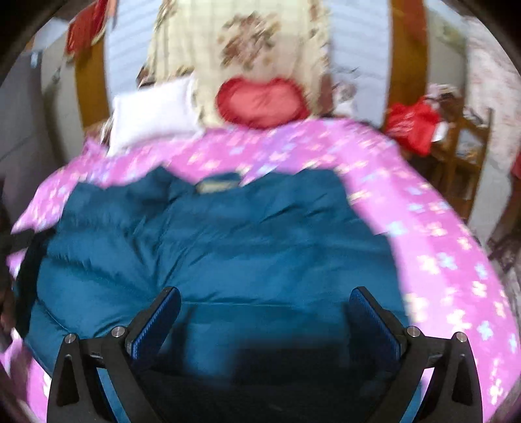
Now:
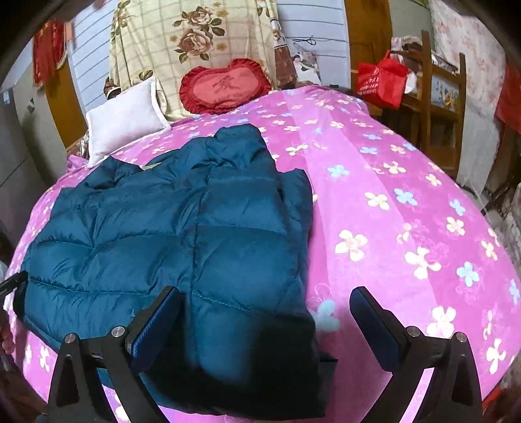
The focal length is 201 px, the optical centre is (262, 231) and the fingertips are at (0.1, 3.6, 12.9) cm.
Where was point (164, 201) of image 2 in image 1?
[271, 259]
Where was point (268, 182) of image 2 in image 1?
[378, 247]
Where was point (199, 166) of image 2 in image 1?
[288, 210]
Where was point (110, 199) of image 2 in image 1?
[180, 234]
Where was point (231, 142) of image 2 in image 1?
[324, 191]
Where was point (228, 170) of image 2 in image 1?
[328, 225]
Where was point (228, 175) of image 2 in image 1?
[333, 232]
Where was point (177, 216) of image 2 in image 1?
[295, 281]
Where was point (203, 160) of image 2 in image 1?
[292, 205]
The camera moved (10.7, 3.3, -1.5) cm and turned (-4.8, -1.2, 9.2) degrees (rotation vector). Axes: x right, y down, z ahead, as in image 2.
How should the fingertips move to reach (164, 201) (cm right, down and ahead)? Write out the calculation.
Match in image 1: (271, 259)
Lens distortion: too large to triangulate
Depth ≈ 17.6 cm
Right of the camera ≈ -9.5 cm
Down from the camera ≈ -2.9 cm
From the fingertips = (right, down, depth) - fingertips = (-9.5, -2.9, 17.6) - (0.1, 3.6, 12.9) = (-9.6, -6.5, 4.7) cm
Between the fingers? no
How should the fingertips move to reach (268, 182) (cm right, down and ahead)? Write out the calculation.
Match in image 1: (378, 247)
Lens distortion: too large to triangulate
Depth ≈ 18.1 cm
Right of the camera ≈ 0.6 cm
Down from the camera ≈ -4.6 cm
From the fingertips = (right, down, depth) - fingertips = (0.6, -4.6, 18.1) - (0.1, 3.6, 12.9) = (0.5, -8.2, 5.2) cm
Between the fingers? no
